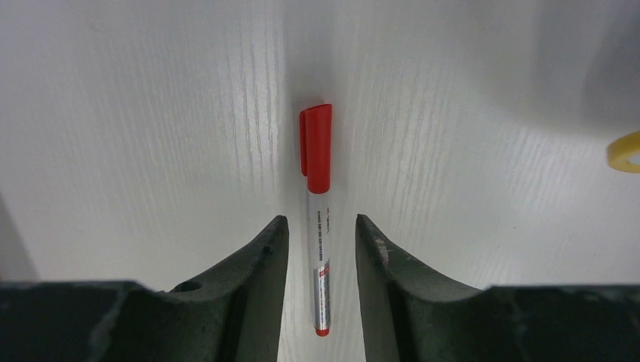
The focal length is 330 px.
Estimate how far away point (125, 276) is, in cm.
19.1
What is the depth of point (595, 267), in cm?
18.8
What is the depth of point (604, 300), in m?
0.033
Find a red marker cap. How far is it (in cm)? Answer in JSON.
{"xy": [314, 116], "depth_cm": 14.2}
